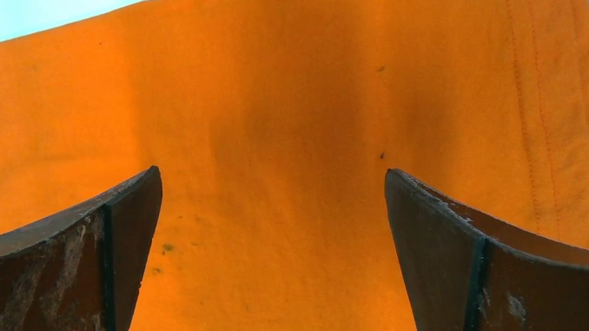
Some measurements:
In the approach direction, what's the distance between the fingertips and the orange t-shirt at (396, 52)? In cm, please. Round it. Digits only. 5
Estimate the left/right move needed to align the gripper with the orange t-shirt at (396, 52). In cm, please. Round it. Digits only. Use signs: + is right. +5
